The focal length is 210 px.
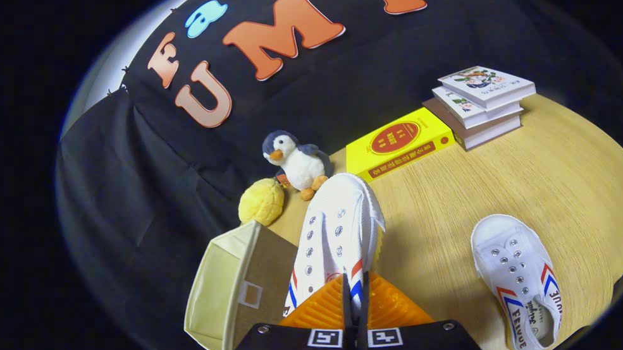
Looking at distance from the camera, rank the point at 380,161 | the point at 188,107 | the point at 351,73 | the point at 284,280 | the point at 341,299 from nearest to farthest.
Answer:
the point at 341,299, the point at 284,280, the point at 380,161, the point at 351,73, the point at 188,107

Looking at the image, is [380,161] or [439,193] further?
[380,161]

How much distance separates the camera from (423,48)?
0.477 meters

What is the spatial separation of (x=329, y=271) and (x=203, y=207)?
102.8cm

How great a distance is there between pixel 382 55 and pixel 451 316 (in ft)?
2.464

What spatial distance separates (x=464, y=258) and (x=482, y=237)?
50mm

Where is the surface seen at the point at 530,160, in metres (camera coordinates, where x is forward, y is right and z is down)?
(0.204, 0.367, -0.042)

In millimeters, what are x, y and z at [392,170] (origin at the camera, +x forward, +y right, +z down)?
(440, 180, -14)

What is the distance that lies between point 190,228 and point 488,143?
1.260 meters

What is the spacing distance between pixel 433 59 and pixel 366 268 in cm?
72.0

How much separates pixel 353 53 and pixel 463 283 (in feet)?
2.379

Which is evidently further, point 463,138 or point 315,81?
point 315,81

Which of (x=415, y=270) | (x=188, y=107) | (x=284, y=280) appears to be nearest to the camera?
(x=415, y=270)

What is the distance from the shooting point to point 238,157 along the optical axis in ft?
3.102

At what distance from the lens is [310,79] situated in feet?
2.129

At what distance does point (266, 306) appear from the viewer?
21.2 centimetres

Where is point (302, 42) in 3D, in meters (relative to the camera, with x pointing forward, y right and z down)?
(0.556, -0.062, -0.505)

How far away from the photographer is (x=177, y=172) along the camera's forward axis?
96.7 cm

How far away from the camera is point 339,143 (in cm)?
78.6

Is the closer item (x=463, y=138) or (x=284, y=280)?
(x=284, y=280)

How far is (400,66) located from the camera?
546mm

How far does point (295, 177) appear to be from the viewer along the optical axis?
0.569 m

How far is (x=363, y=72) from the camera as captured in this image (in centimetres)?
59.2
